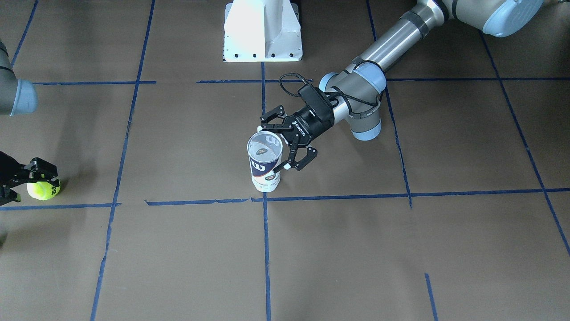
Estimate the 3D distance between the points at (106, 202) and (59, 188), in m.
0.12
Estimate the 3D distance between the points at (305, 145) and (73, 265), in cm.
63.5
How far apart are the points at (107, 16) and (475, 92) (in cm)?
128.7
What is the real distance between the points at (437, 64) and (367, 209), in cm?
59.8
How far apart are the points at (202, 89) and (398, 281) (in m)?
0.78
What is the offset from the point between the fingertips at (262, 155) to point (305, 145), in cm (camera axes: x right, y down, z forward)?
9.5, -2.3, -1.1
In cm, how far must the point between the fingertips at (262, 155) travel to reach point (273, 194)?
18.4
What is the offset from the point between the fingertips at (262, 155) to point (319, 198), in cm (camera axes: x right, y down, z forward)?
14.6, 11.2, 15.6
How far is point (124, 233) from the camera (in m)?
0.78
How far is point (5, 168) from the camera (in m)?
0.62
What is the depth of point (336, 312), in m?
0.73
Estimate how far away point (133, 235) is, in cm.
78.1
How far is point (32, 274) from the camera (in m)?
0.73
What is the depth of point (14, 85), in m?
0.64
